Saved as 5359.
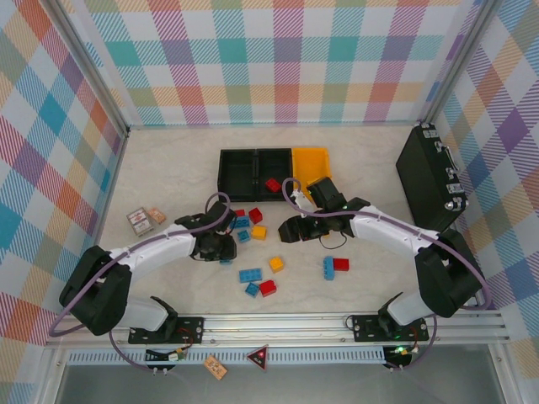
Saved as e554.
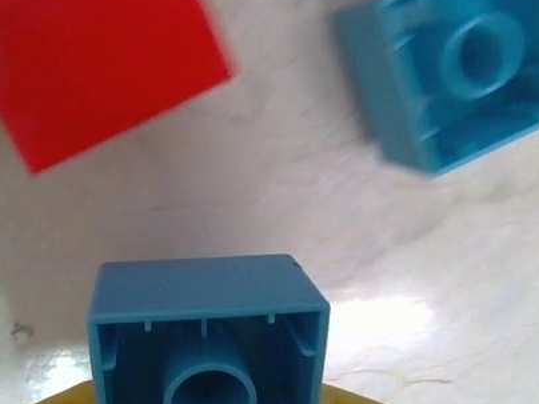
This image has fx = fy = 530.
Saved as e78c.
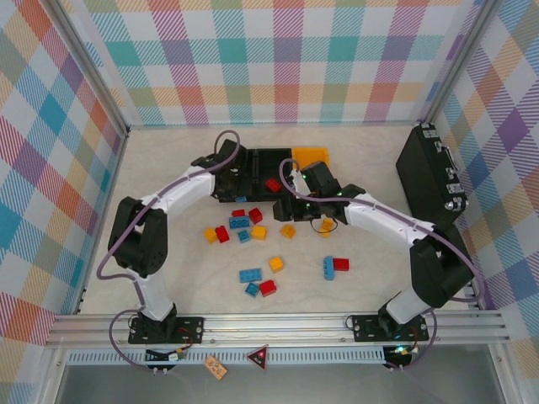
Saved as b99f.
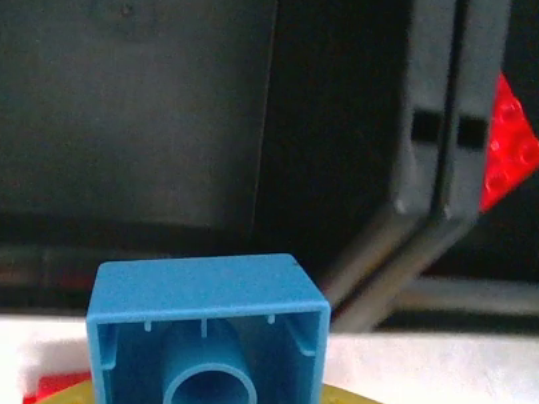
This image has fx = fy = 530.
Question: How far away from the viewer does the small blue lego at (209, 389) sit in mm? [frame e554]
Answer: The depth is 79 millimetres.

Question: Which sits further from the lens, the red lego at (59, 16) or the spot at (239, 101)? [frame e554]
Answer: The spot at (239, 101) is the farther one.

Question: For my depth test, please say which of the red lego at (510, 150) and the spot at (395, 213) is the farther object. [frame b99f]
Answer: It would be the red lego at (510, 150).

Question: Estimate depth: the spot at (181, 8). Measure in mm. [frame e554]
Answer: Roughly 68 millimetres from the viewpoint.

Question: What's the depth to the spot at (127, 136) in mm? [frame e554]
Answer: Roughly 100 millimetres from the viewpoint.

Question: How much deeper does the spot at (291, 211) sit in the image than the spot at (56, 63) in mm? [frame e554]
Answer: Around 48 millimetres, I think.

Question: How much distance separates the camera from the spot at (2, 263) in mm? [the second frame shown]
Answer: The depth is 99 millimetres.

